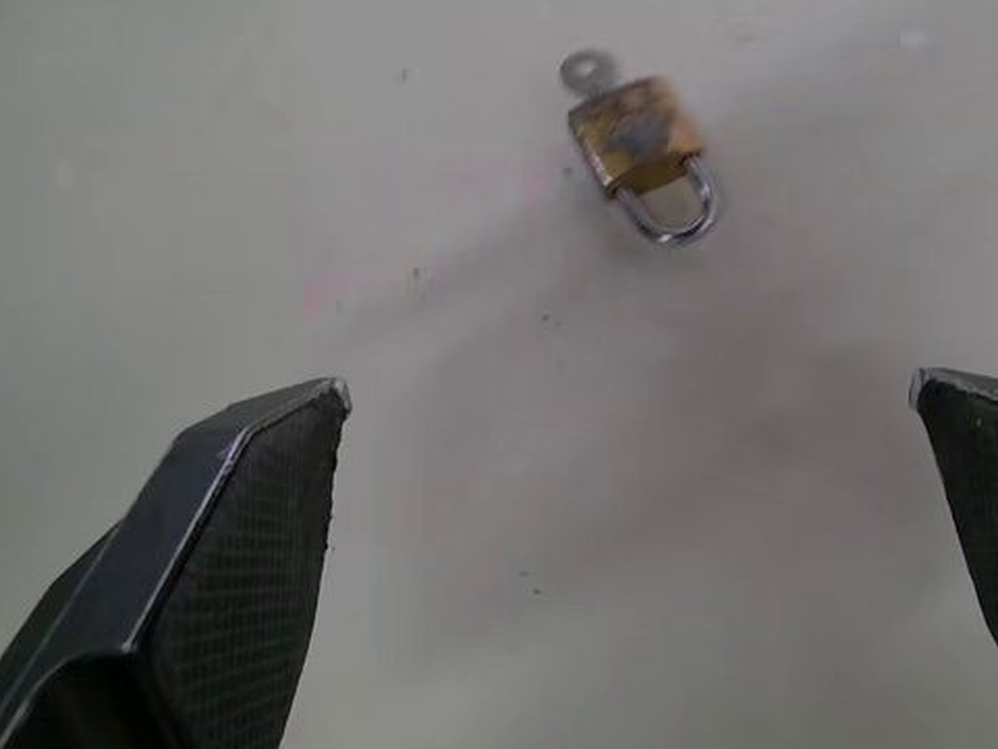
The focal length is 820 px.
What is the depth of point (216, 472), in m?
0.069
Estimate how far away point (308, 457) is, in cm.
8.7
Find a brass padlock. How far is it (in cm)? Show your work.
Location: (640, 144)
Opposite edges: (592, 171), (688, 117)
Size in the image = √((688 − 592)² + (171 − 117)²) = 110 px
Physical size ≈ 2.3 cm
Depth = focal length × physical size / size in the image = 820 × 2.3 / 110 = 17.1 cm
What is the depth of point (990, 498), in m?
0.086
